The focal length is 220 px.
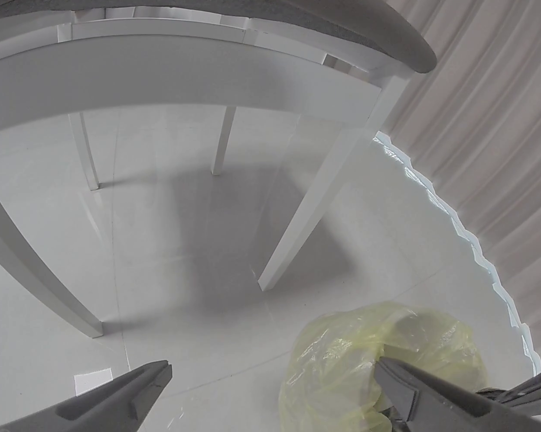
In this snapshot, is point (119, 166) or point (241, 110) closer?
point (119, 166)

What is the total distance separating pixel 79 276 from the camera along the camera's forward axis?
337mm

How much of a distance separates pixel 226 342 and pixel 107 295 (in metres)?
0.237

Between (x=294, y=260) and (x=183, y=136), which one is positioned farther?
(x=183, y=136)

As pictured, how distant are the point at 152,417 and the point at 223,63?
42.8cm

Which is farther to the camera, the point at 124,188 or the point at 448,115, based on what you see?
the point at 448,115

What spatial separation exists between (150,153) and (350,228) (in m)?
0.650

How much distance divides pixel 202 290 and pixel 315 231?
0.344m

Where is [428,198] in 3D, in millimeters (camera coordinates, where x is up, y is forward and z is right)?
(121, 1097, 863)

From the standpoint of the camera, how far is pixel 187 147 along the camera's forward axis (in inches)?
27.68

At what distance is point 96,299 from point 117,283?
4.9 centimetres

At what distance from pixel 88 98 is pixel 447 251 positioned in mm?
1138

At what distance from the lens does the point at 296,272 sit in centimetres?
49.7

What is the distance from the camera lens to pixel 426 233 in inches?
32.79

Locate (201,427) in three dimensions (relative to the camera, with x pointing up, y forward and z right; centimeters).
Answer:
(-31.7, 23.7, -10.6)

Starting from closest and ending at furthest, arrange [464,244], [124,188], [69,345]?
[69,345] → [124,188] → [464,244]

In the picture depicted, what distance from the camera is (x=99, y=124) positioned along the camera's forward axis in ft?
2.228

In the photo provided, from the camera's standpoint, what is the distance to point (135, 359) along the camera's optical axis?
279 millimetres

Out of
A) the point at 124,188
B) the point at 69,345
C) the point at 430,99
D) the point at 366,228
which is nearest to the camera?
the point at 69,345

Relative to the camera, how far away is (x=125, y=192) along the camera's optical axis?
0.508 m

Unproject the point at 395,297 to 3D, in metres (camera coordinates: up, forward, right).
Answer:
(-0.213, 0.539, 0.345)

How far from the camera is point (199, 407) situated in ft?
0.848

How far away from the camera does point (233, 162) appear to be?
0.712 metres
